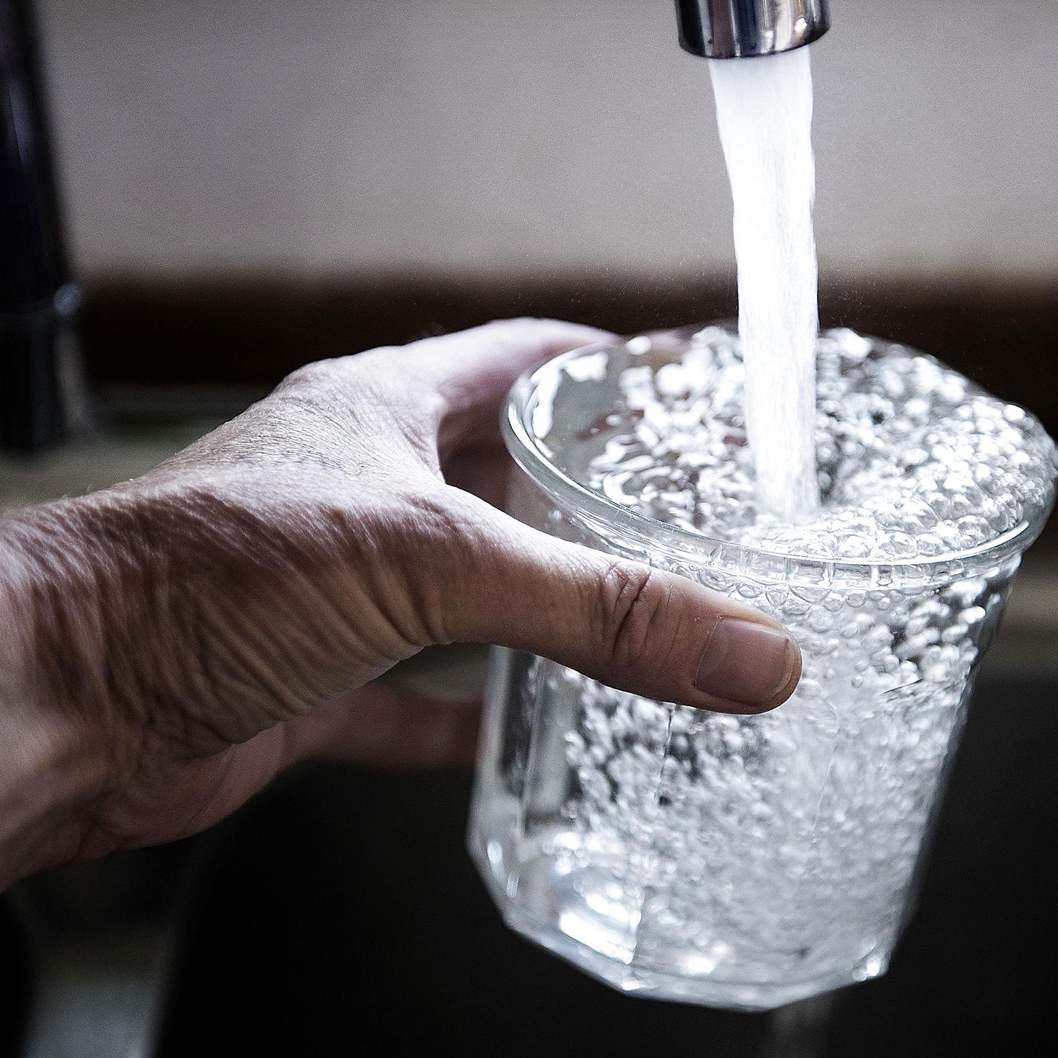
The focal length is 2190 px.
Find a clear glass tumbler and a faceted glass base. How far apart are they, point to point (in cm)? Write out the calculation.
Clear glass tumbler: at (709, 787), depth: about 34.6 cm
Faceted glass base: at (653, 977), depth: about 36.3 cm
Difference across the image: about 3.5 cm
Depth difference = 36.3 - 34.6 = 1.7 cm
Straight-line distance = sqrt(difference across the image^2 + depth difference^2) = sqrt(3.5^2 + 1.7^2) = 3.9 cm
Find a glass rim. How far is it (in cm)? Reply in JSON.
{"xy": [731, 548], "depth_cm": 32.7}
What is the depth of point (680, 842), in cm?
35.0
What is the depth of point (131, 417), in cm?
48.1
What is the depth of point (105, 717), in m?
0.34
